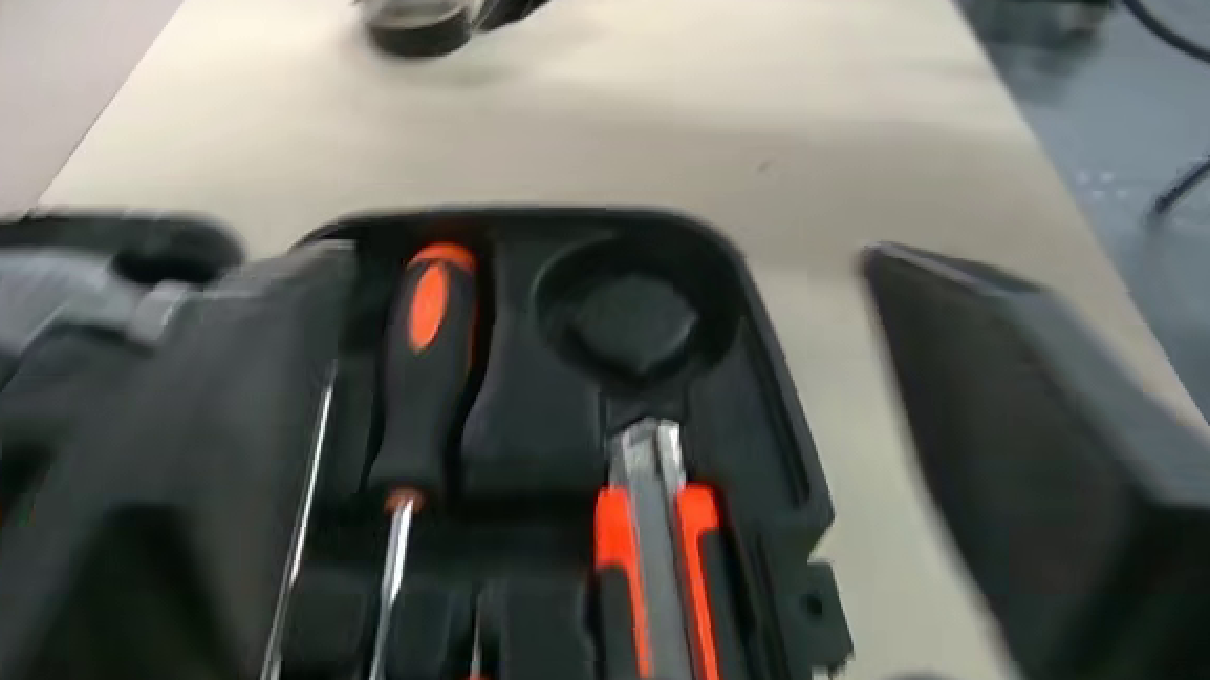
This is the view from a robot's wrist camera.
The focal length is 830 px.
### Ignore everything else; how wide is the empty round pocket, in cm? Roughly is fine. Answer in JSON.
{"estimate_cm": 6}

